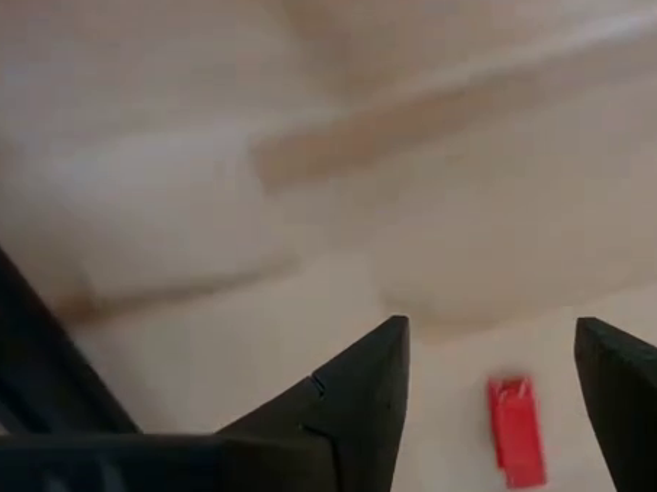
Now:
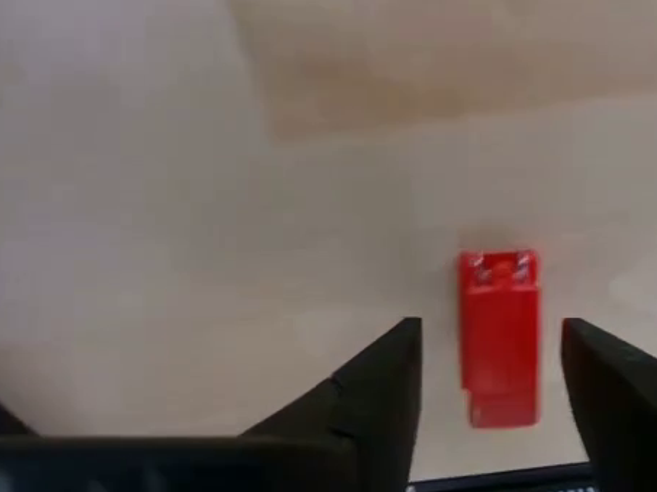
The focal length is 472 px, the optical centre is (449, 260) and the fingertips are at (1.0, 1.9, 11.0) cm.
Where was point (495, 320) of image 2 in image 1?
[512, 420]
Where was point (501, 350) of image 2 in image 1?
[518, 439]
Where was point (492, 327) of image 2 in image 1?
[511, 424]
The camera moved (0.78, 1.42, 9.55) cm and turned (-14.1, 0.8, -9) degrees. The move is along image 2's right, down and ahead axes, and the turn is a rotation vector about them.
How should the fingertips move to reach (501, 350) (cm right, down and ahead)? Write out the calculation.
Match in image 1: (518, 439)
Lens distortion: too large to triangulate
Estimated depth ≈ 12.1 cm
Right of the camera = (x - centre x) · depth / focal length = (501 - 449) · 12.1 / 472 = 1.3 cm
Down from the camera = (y - centre y) · depth / focal length = (350 - 260) · 12.1 / 472 = 2.3 cm
Offset = (right, down, depth) - fingertips = (1.3, 2.3, 12.1) - (1.0, 1.9, 11.0) = (0.3, 0.4, 1.1) cm
Would the fingertips close on that exact spot? maybe
